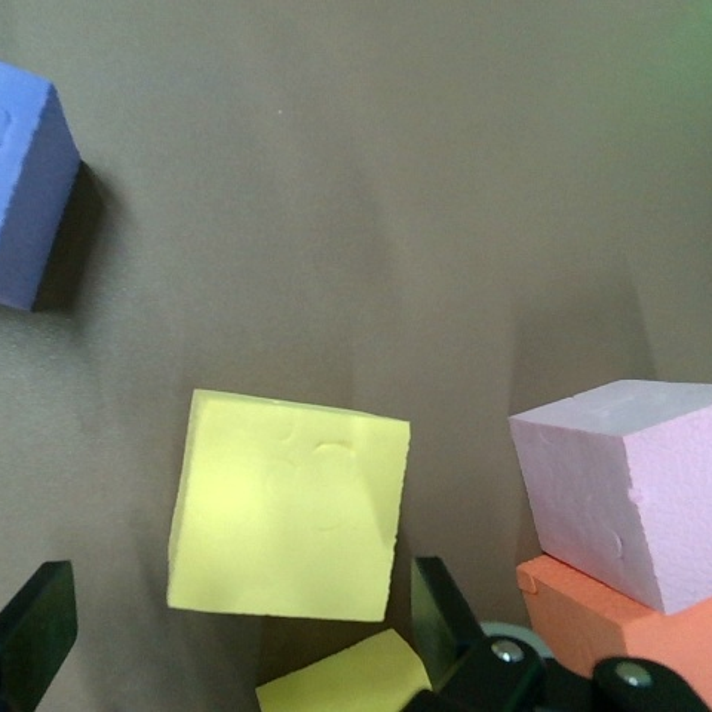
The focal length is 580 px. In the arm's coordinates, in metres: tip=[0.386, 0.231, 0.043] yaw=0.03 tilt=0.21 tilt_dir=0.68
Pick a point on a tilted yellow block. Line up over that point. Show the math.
Tilted yellow block: at (288, 506)
Spot straight below the gripper: (244, 567)
Gap right in the image ≈ 0.013 m
Gap up in the image ≈ 0.018 m
Image right, in the arm's axes = (cos(yaw), sin(yaw)) = (cos(0.03), sin(0.03)) = (1.000, 0.030)
Image up, in the arm's axes = (-sin(yaw), cos(yaw)) = (-0.030, 1.000)
Move = gap right * image right + gap up * image up = 0.013 * (1.000, 0.030) + 0.018 * (-0.030, 1.000) = (0.012, 0.018) m
Goal = tip + move = (0.386, 0.231) + (0.012, 0.018) = (0.398, 0.249) m
Distance to move = sqrt(0.012^2 + 0.018^2) = 0.022 m
Lined up before moving (within 0.02 m)? 0.022 >= 0.02, so no
